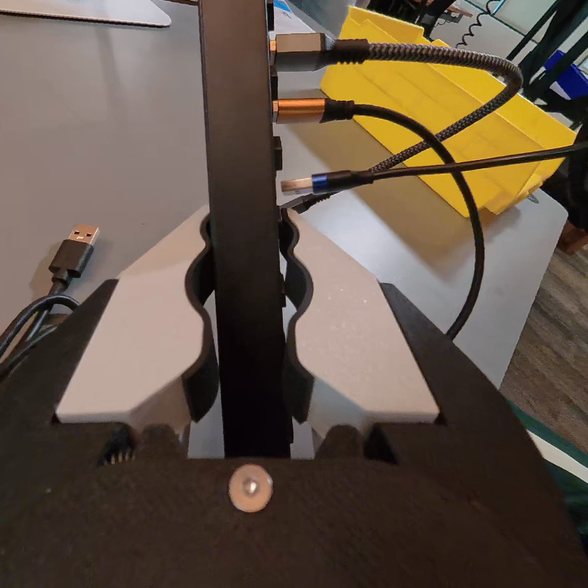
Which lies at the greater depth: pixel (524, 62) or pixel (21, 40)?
pixel (524, 62)

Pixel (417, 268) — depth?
roughly 12.7 inches

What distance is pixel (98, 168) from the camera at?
roughly 8.5 inches

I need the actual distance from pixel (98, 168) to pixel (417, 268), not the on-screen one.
roughly 10.4 inches

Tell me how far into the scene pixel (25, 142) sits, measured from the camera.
roughly 7.9 inches

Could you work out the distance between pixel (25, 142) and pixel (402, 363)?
roughly 9.9 inches

